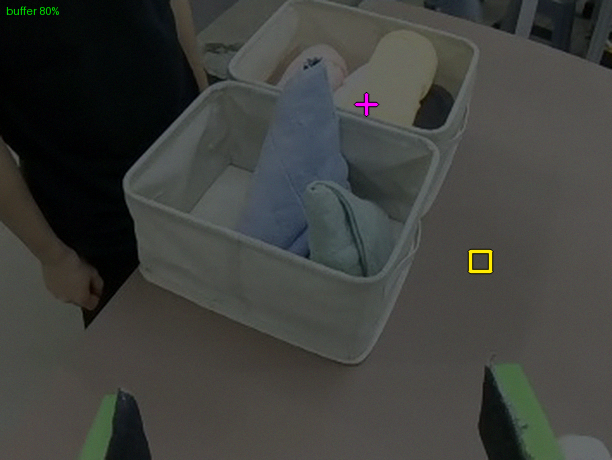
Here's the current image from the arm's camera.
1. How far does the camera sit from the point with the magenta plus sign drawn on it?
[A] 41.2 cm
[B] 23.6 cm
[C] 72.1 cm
C
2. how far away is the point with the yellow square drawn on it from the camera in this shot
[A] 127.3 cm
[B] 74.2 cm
B
